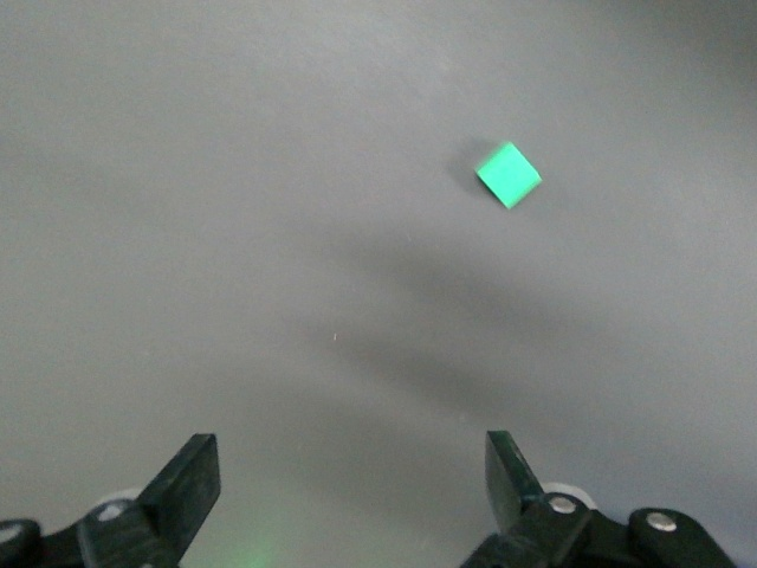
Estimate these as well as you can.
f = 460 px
Q1. how much do i slide the jaws over and up or down so they're lined up on the green cube @ x=509, y=174
(Unit: m) Digits only. Use signs: + is right and up.
A1. 0.120, 0.140

Q2. How far does the hand have to reach forward to get level with the green cube @ x=509, y=174 (m)? Digits only.
A2. 0.245

